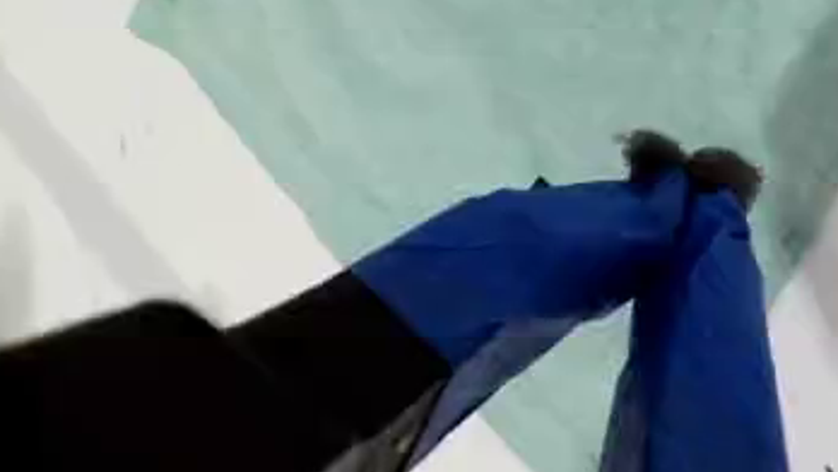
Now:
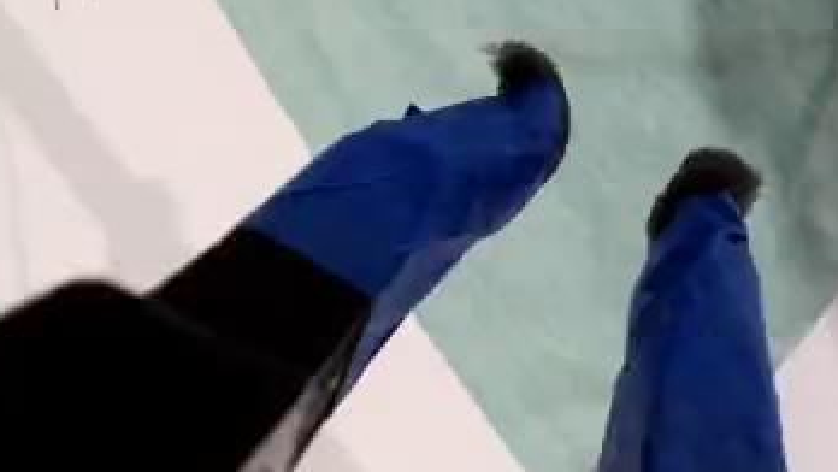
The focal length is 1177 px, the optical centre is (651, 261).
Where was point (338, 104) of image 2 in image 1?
[322, 183]
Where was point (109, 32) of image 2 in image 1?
[142, 178]
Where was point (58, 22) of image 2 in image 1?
[105, 183]
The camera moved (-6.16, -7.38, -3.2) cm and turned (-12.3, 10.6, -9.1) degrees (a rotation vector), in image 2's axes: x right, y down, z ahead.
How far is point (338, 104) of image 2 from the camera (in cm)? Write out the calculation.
Same point in image 1: (322, 183)
Lens distortion: small
Without the rotation = (322, 183) rotated by (12.3, -10.6, 9.1) degrees = (91, -171)
Disparity in y = -171 - 104 = -275 px
Pixels from centre = -171 - 261 = -432 px
Depth = (focal length · move down - pixels from centre · move ahead) / disparity = (1177 · (-7.38) - (-432) · (-3.2)) / (-275) = (-8686.26 - 1382.4) / (-275) = -10068.66 / (-275) = 36.6 cm
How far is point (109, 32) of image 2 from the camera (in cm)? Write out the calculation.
Same point in image 1: (142, 178)
Lens distortion: small
Without the rotation = (142, 178) rotated by (12.3, -10.6, 9.1) degrees = (-132, -221)
Disparity in y = -221 - 32 = -253 px
Pixels from centre = -221 - 261 = -482 px
Depth = (focal length · move down - pixels from centre · move ahead) / disparity = (1177 · (-7.38) - (-482) · (-3.2)) / (-253) = (-8686.26 - 1542.4) / (-253) = -10228.66 / (-253) = 40.4 cm
